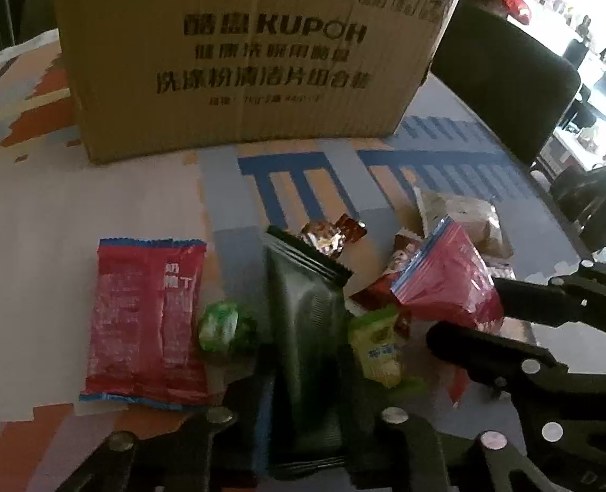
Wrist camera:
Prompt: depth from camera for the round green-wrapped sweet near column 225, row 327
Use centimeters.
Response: About 12.1 centimeters from the camera.

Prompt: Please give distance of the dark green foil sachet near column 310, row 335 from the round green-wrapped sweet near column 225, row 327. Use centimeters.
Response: Looks like 3.4 centimeters.

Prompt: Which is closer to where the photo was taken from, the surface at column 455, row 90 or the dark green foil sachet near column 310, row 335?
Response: Pretty sure it's the dark green foil sachet near column 310, row 335.

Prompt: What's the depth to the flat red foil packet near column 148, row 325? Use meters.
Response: It's 0.119 meters away.

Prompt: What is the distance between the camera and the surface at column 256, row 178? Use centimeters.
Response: It's roughly 20.1 centimeters from the lens.

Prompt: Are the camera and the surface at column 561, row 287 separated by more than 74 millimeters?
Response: Yes.

